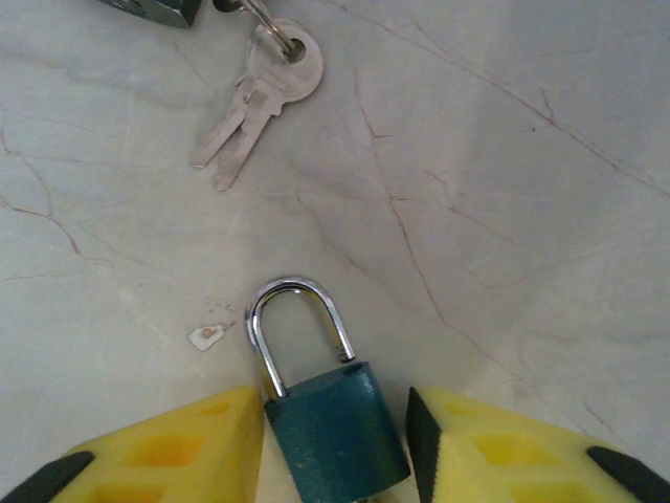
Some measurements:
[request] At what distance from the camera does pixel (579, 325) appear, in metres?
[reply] around 0.091 m
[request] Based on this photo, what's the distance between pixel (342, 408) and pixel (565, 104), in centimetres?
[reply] around 8.2 cm
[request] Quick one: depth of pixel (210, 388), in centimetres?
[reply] around 9.7 cm
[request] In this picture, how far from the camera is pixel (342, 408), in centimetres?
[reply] around 8.4 cm
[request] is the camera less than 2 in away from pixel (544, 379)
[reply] no
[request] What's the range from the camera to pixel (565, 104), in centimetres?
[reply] around 9.1 cm
